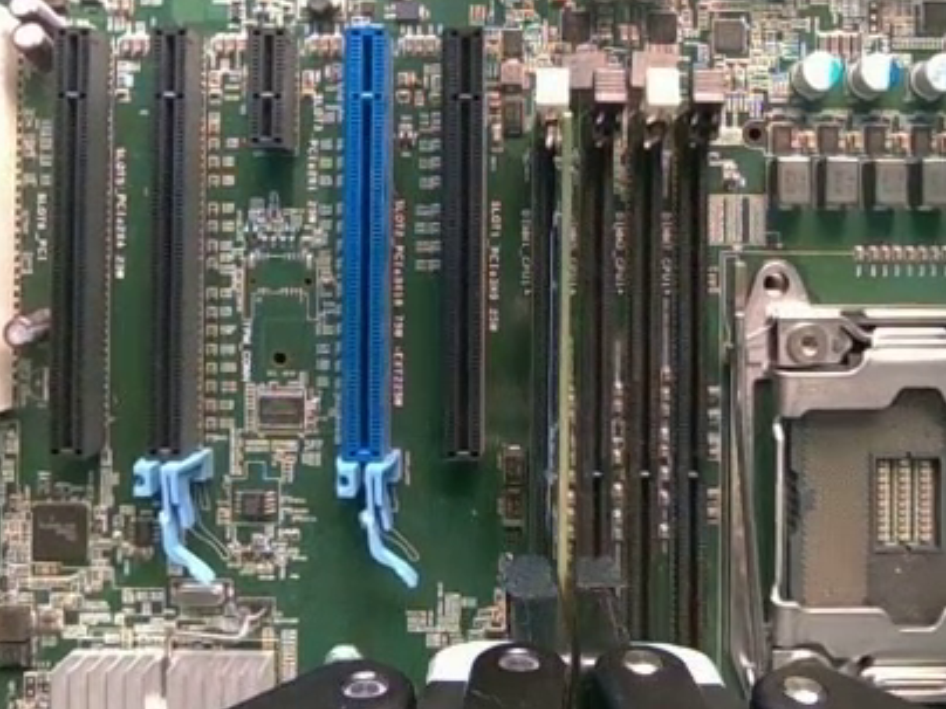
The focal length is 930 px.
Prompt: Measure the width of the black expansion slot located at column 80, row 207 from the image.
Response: 12 mm

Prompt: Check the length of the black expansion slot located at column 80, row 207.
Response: 89 mm

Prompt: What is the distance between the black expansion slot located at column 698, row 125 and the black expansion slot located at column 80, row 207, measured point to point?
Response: 132 mm

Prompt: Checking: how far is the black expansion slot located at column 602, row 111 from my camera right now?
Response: 189 mm

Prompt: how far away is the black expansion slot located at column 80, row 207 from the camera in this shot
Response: 195 mm

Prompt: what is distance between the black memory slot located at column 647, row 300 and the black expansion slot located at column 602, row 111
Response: 43 mm

